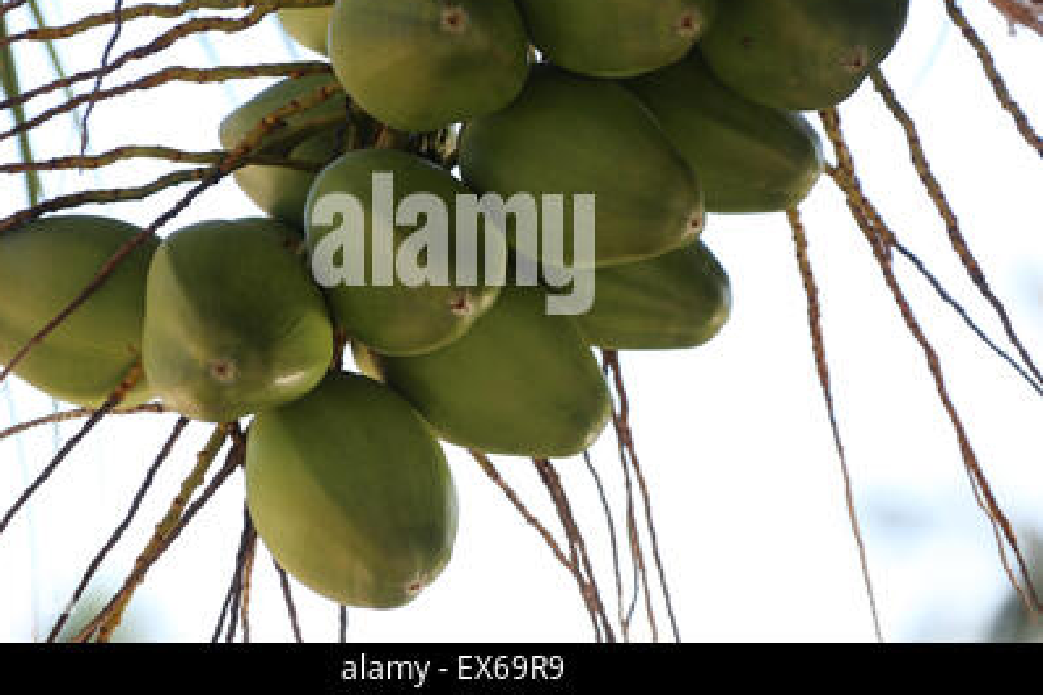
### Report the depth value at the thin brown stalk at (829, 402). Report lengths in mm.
Around 2271 mm.

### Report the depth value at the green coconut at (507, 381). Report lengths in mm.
Around 2152 mm.

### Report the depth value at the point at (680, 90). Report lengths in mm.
Around 2228 mm.

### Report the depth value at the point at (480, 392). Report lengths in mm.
Around 2147 mm.

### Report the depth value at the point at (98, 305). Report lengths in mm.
Around 2162 mm.

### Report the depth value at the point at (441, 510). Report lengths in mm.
Around 2120 mm.

